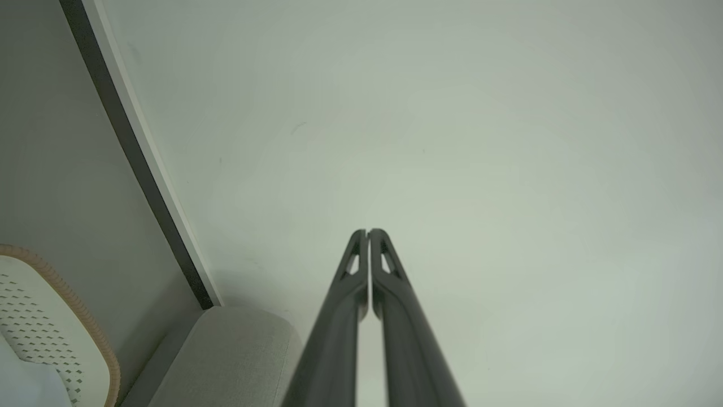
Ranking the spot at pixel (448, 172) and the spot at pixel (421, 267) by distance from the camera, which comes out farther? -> spot at pixel (421, 267)
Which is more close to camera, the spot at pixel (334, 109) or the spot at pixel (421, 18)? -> spot at pixel (421, 18)
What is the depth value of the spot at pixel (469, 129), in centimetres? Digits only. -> 49.2
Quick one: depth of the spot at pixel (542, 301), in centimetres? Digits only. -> 70.4
